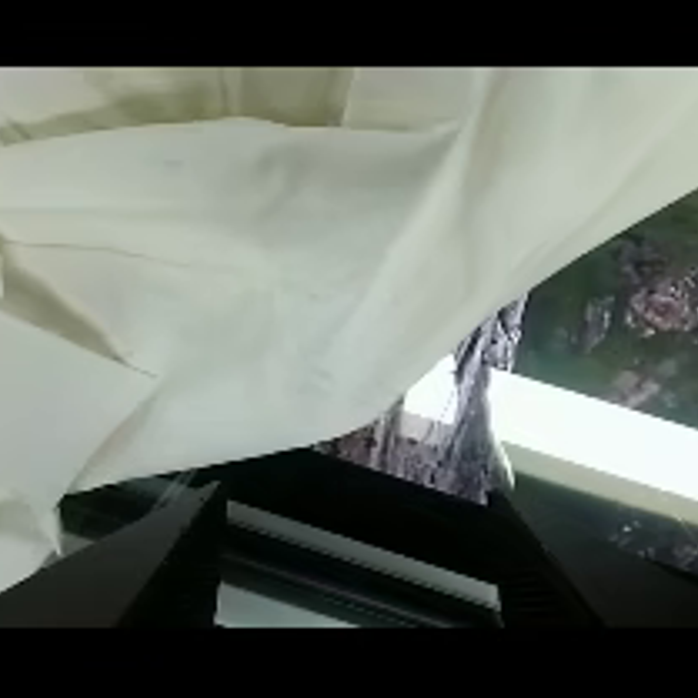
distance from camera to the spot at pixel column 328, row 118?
28.4cm
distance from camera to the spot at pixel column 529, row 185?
28.2cm
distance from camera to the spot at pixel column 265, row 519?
35.3cm
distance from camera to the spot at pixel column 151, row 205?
29.2cm
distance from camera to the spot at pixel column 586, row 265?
30.3cm
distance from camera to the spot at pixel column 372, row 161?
28.2cm
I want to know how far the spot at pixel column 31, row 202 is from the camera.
29.7cm
